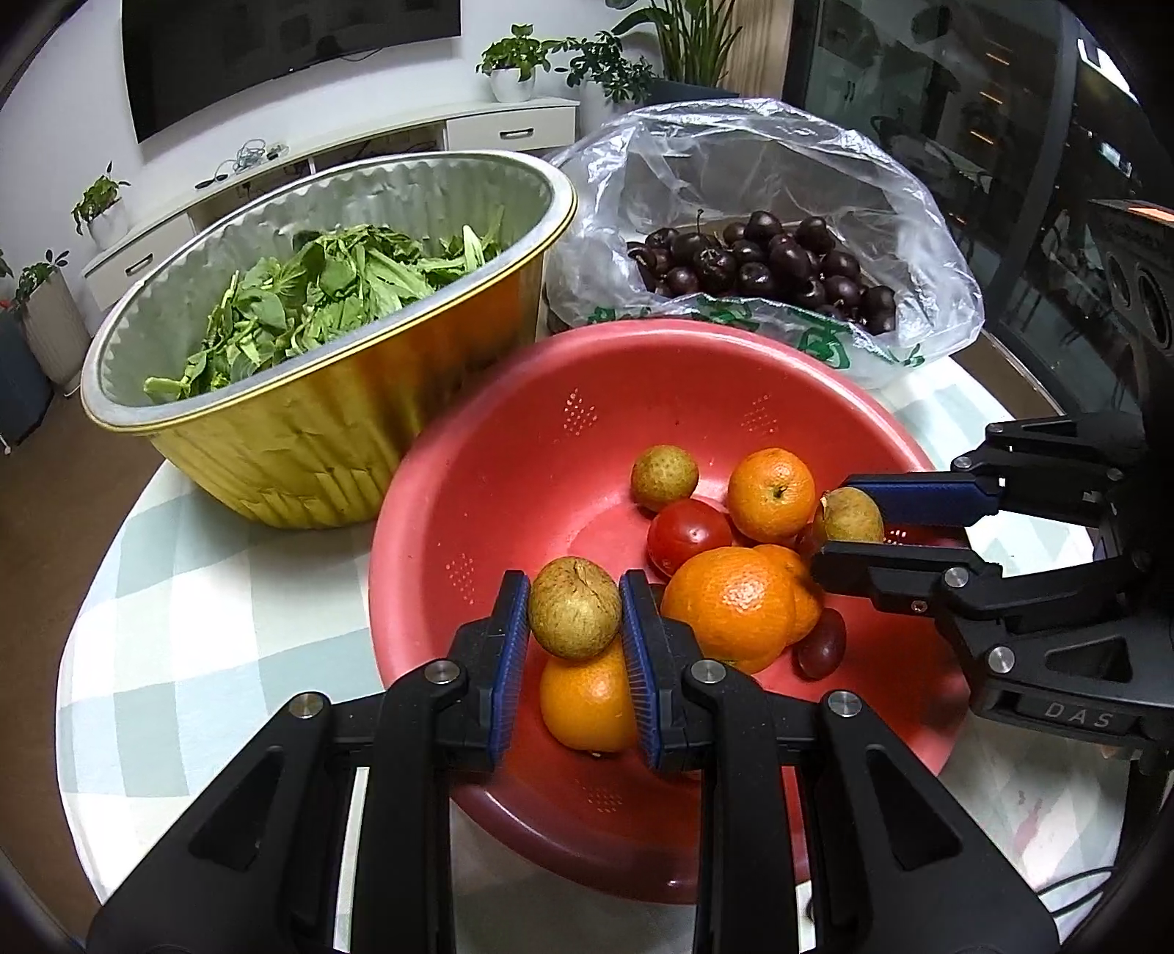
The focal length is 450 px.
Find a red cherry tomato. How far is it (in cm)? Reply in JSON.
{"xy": [687, 528], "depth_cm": 15.5}
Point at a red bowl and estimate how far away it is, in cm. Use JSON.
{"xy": [519, 478], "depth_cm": 16.5}
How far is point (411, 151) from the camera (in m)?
1.380
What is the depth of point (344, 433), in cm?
13.0
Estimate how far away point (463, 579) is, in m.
0.136
